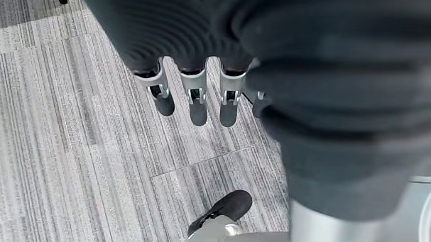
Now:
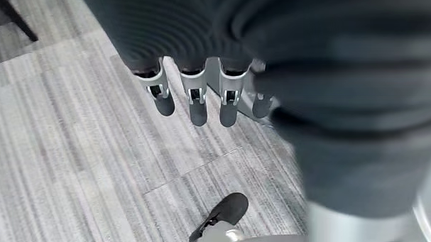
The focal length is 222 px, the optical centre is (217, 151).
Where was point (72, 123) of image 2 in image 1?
[91, 95]
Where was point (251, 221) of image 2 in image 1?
[251, 221]
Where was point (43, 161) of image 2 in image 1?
[58, 129]
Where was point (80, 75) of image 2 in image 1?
[104, 47]
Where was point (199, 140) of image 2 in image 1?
[213, 131]
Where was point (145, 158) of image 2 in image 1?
[157, 142]
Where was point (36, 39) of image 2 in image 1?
[66, 2]
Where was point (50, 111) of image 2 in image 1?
[70, 80]
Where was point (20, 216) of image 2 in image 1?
[30, 179]
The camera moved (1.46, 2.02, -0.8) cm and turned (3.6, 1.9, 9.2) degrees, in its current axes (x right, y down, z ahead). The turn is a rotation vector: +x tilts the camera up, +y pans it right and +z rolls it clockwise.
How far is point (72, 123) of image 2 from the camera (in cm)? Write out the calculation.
In image 1: (91, 95)
Lens distortion: small
Without the rotation = (91, 95) rotated by (-3.6, -1.9, -9.2) degrees = (76, 130)
Disparity in y = 130 - 123 = 7 px, too small to triangulate
Estimated depth ≈ 59.0 cm
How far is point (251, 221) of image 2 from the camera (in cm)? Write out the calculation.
In image 1: (251, 221)
Lens distortion: small
Without the rotation = (251, 221) rotated by (-3.6, -1.9, -9.2) degrees = (256, 230)
Disparity in y = 230 - 221 = 9 px, too small to triangulate
Estimated depth ≈ 56.2 cm
